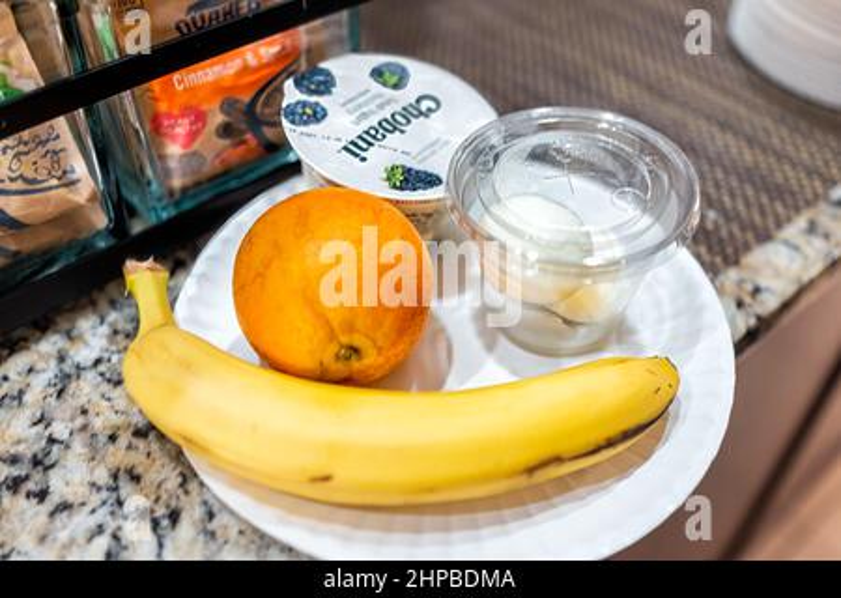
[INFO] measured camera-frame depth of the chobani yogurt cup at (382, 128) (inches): 19.6
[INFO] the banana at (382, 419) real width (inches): 1.5
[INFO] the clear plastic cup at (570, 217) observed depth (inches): 18.1
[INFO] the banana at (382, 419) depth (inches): 16.0
